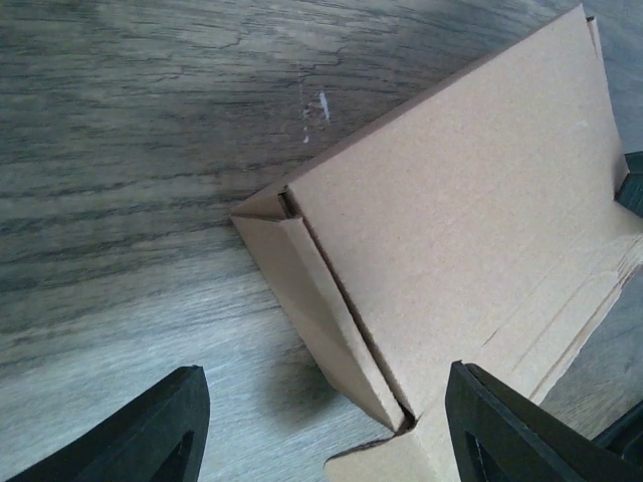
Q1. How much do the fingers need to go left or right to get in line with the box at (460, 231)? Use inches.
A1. right 1.9

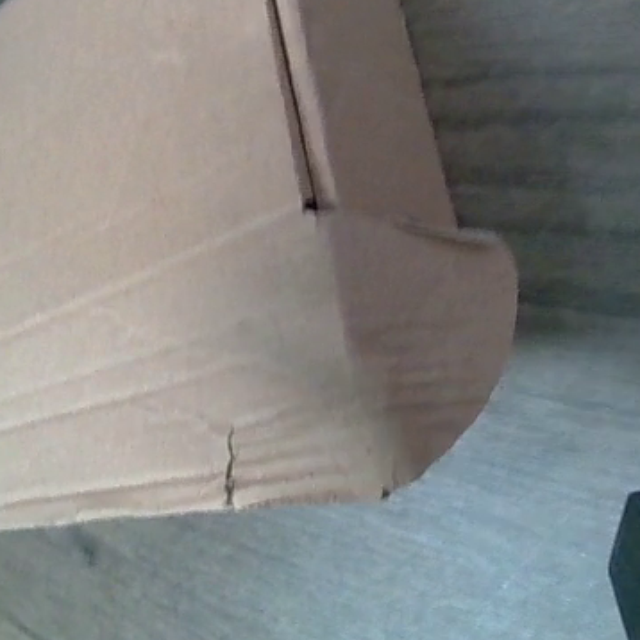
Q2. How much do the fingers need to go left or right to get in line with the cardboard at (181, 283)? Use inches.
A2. left 0.9

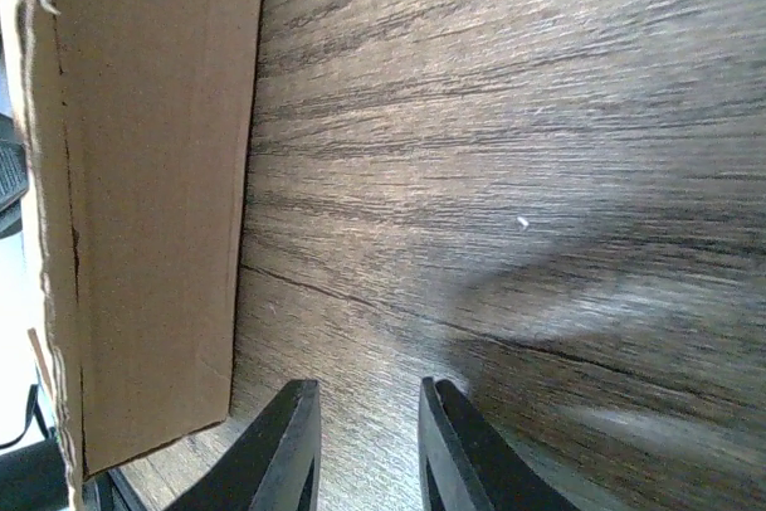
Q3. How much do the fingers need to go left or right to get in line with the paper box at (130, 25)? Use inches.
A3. left 2.2

